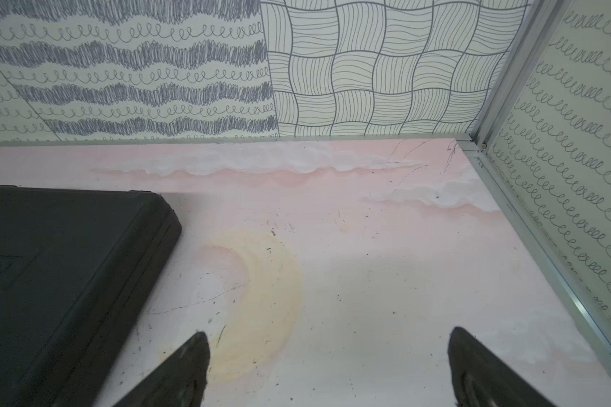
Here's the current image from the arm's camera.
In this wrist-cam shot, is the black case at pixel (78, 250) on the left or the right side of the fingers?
left

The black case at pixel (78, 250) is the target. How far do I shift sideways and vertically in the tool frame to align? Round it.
22 centimeters left / 4 centimeters down

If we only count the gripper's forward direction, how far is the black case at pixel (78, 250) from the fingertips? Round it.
11 centimeters

